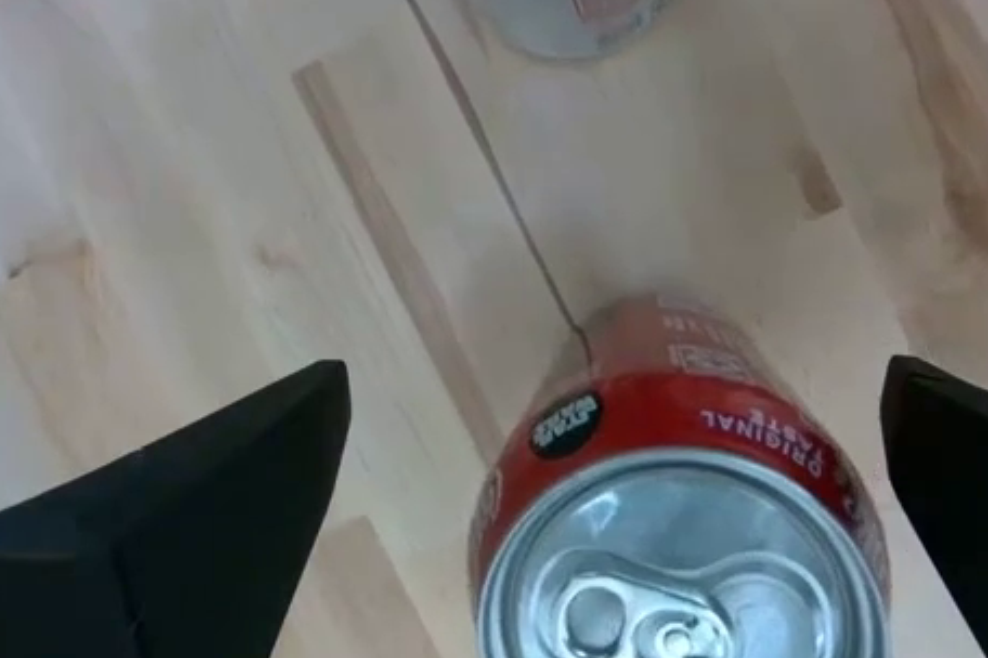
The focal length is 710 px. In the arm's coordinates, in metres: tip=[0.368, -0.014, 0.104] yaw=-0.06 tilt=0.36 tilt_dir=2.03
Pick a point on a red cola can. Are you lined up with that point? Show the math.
Red cola can: pixel (681, 540)
Where the gripper would land: (624, 399)
Gap right in the picture ≈ 0.009 m
Gap up in the picture ≈ -0.014 m
Picture right, in the arm's axes = (cos(yaw), sin(yaw)) = (cos(-0.06), sin(-0.06)) = (0.998, -0.060)
Picture up, in the arm's axes = (-sin(yaw), cos(yaw)) = (0.060, 0.998)
Move = gap right · picture right + gap up · picture up = 0.009 · (0.998, -0.060) + (-0.014) · (0.060, 0.998) = (0.008, -0.015) m
Target = tip + move = (0.368, -0.014) + (0.008, -0.015) = (0.376, -0.029) m
Length of the move = √(0.008² + (-0.015)²) = 0.017 m
Lined up (within 0.02 m)? 0.017 < 0.02, so yes
